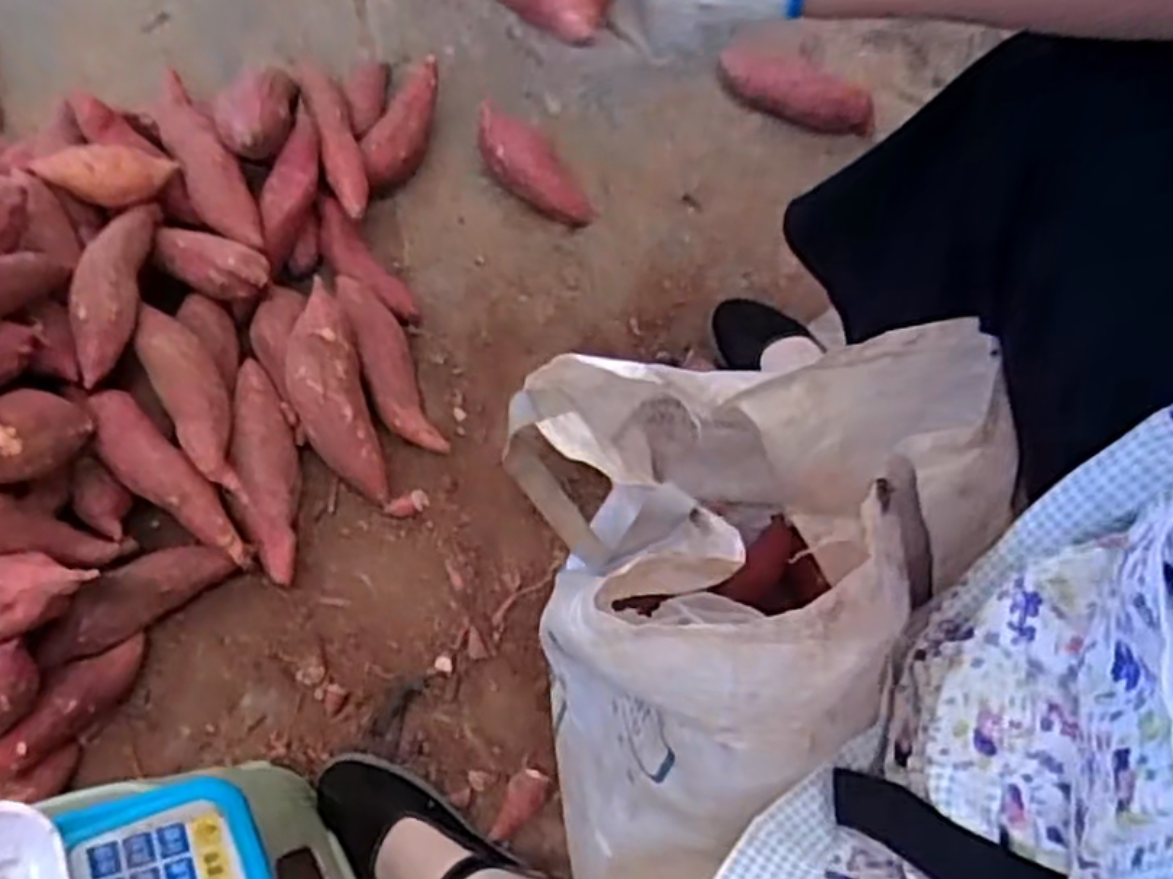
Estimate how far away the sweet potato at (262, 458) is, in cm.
87.1
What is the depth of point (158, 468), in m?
0.81
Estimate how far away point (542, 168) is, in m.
1.02
